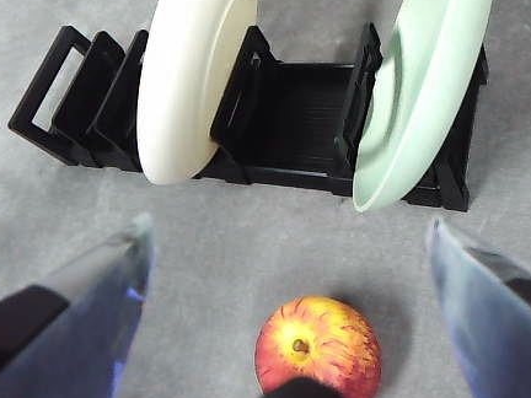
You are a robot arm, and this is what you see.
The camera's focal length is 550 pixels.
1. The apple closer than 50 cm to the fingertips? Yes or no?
Yes
